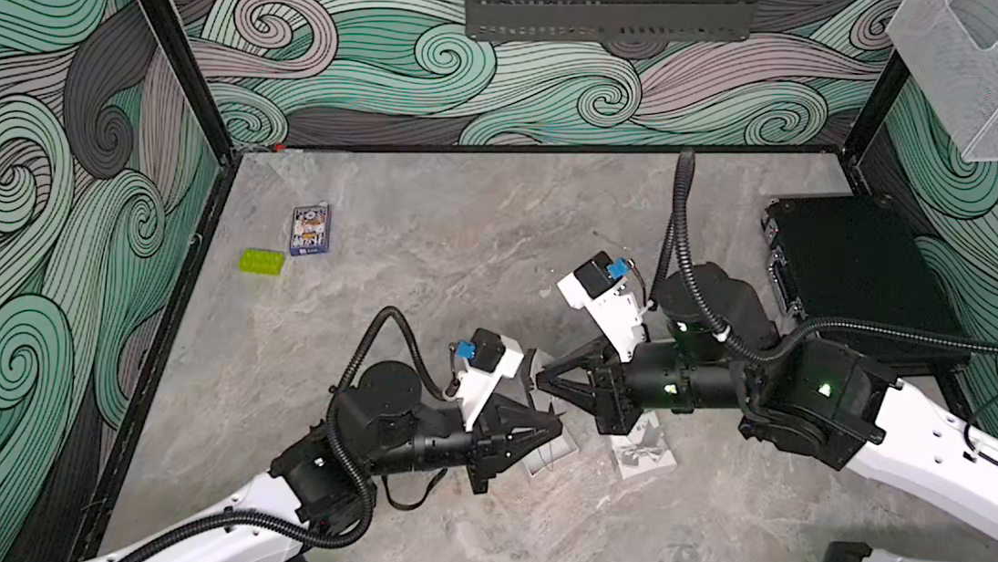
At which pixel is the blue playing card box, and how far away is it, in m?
(310, 223), 1.105 m
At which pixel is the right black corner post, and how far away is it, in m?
(872, 110), 1.188 m
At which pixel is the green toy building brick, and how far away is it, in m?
(251, 262), 1.054 m
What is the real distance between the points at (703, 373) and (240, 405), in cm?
66.9
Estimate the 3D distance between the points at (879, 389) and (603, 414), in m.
0.211
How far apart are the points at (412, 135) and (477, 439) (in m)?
0.736
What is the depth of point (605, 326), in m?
0.584
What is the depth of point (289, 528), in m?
0.538
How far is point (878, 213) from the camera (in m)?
1.070
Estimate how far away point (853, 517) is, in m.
0.824
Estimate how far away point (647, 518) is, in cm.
82.5
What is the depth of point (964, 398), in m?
0.976
